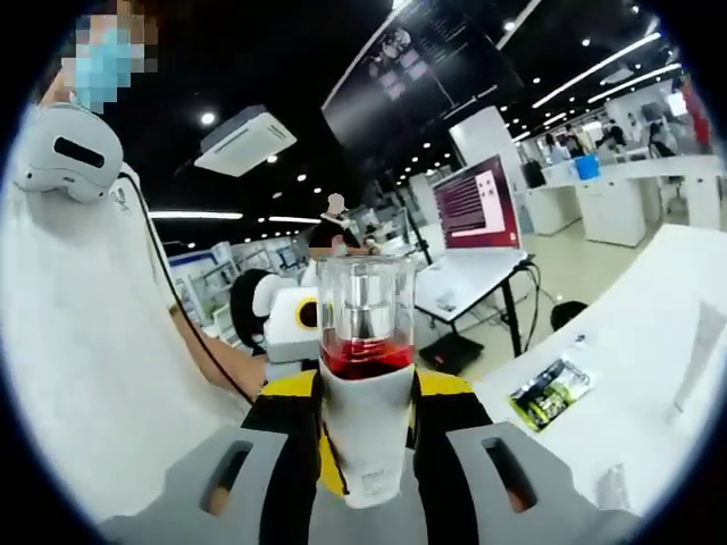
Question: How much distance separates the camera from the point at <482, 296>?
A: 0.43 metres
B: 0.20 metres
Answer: A

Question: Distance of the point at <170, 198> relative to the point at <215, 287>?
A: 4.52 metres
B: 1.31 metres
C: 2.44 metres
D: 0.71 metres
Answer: C

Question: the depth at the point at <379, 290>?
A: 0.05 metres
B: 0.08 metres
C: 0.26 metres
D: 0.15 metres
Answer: B

